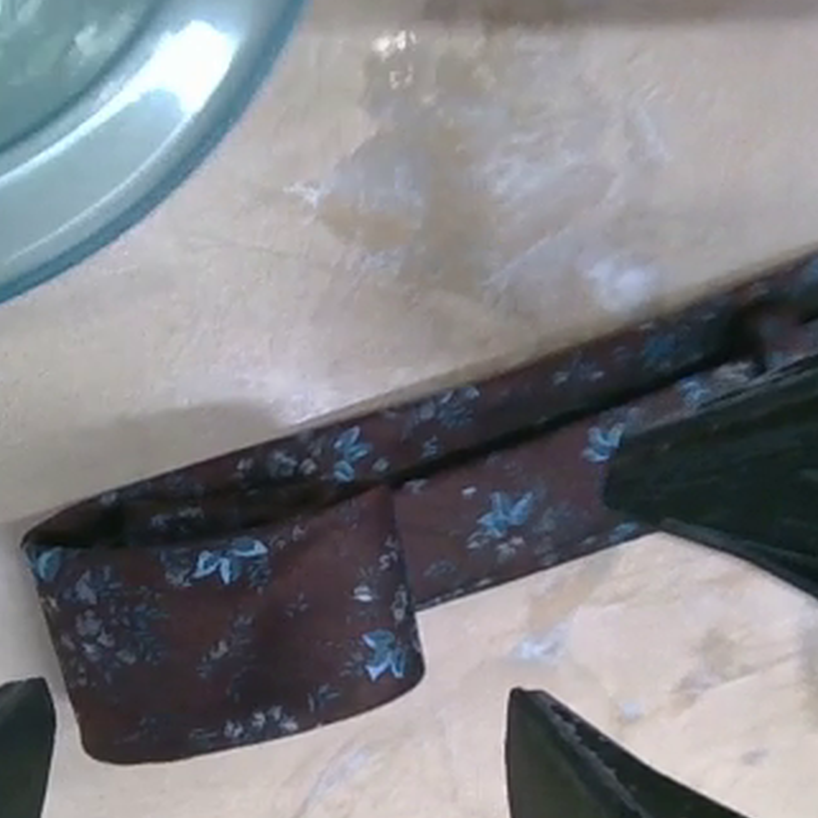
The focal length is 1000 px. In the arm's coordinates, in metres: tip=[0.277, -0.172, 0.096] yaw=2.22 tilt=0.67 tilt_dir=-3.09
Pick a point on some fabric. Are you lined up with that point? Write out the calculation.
Fabric: at (230, 600)
Where the gripper would land, going straight down: (186, 600)
Offset right in the picture ~ 0.009 m
Offset up in the picture ~ -0.001 m
Picture right, in the arm's axes = (cos(yaw), sin(yaw)) = (cos(2.22), sin(2.22)) = (-0.605, 0.797)
Picture up, in the arm's axes = (-sin(yaw), cos(yaw)) = (-0.797, -0.605)
Move = offset right * picture right + offset up * picture up = 0.009 * (-0.605, 0.797) + (-0.001) * (-0.797, -0.605) = (-0.005, 0.008) m
New position = tip + move = (0.277, -0.172) + (-0.005, 0.008) = (0.272, -0.164) m
Length of the move = sqrt((-0.005)**2 + 0.008**2) = 0.009 m
Lined up (within 0.02 m)? 0.009 < 0.02, so yes
